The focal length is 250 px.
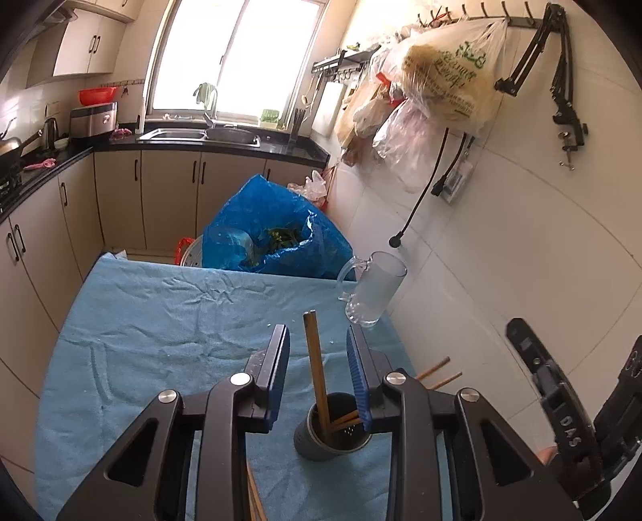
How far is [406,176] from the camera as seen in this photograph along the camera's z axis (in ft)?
1.949

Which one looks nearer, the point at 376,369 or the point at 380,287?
the point at 376,369

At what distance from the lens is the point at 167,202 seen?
1217 millimetres

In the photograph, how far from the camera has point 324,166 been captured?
1.339 metres

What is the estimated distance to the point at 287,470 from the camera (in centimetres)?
25.2

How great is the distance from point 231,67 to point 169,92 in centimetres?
51.7

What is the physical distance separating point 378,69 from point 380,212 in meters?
0.500

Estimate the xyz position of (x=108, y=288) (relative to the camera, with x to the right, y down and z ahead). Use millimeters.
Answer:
(-428, 41, 367)

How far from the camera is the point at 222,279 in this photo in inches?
19.74

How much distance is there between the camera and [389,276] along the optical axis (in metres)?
0.445

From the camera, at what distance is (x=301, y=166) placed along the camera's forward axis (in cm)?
131.4

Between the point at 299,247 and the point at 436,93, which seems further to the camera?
the point at 299,247

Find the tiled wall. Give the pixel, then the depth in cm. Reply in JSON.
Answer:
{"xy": [522, 260], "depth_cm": 35.1}

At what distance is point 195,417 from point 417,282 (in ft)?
2.140

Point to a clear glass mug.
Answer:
(371, 290)

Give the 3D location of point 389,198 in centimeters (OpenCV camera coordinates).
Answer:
(23.5, -23.6, 77.9)

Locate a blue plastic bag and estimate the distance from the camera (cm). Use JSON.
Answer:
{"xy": [277, 237], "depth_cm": 82.5}

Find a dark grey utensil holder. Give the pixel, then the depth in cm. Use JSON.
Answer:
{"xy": [337, 437], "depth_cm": 26.6}

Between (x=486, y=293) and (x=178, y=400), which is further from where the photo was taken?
(x=486, y=293)

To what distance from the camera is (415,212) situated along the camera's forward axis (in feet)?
2.147

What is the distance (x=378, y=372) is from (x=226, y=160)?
1365 mm
